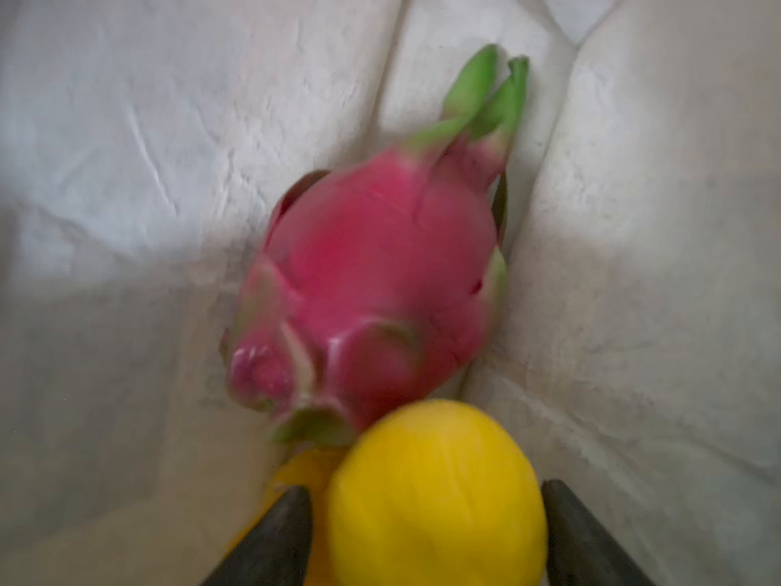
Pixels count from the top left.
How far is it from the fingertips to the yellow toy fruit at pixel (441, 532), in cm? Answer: 2.2 centimeters
